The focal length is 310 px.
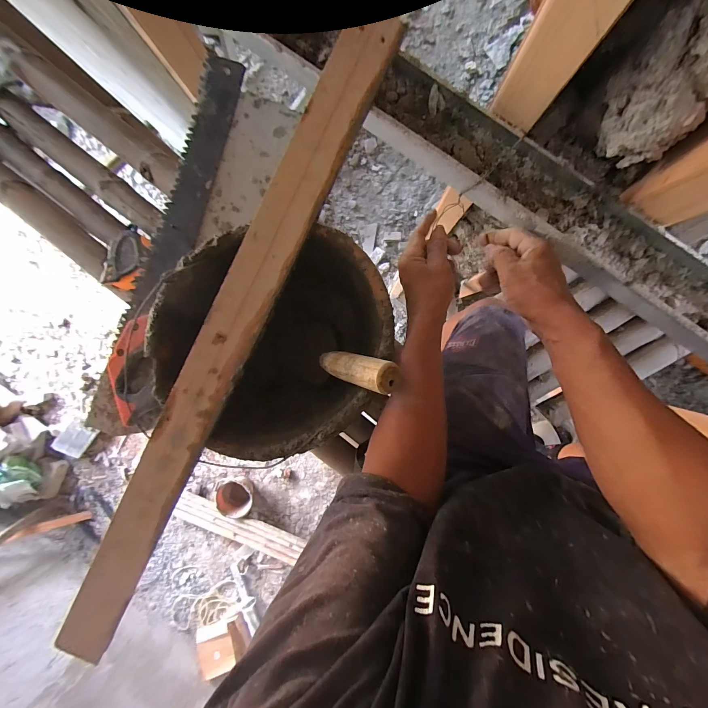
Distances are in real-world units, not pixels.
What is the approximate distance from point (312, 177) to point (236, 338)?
0.19 metres

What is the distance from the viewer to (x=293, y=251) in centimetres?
34.2

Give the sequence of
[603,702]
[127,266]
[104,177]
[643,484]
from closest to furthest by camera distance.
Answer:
1. [603,702]
2. [643,484]
3. [127,266]
4. [104,177]

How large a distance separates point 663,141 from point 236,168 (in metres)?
0.51

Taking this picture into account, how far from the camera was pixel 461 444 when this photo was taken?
437 millimetres

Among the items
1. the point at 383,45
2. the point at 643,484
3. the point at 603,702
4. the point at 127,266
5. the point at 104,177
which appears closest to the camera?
the point at 603,702

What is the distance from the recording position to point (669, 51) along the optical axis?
0.23 m

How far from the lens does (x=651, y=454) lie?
238 mm

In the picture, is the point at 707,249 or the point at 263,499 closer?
the point at 707,249

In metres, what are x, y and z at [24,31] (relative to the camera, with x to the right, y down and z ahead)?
(-0.908, -0.887, 0.859)

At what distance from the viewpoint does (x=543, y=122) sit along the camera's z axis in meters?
0.35

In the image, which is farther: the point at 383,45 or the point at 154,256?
the point at 154,256

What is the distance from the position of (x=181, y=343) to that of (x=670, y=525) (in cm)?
48.0

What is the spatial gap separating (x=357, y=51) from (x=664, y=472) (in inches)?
18.41

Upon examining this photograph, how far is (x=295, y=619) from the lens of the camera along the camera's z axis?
19.3cm

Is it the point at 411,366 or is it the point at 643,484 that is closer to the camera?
the point at 643,484

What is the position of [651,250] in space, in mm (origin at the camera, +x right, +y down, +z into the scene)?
(341, -119, 357)

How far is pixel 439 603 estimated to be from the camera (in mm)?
190

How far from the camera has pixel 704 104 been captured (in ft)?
0.83

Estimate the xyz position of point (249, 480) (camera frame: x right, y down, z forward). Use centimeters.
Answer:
(-77.0, 93.1, 229.6)

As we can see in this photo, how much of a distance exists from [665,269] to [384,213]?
79.37 inches

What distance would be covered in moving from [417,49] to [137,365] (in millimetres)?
2750

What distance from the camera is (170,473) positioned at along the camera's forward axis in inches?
14.13
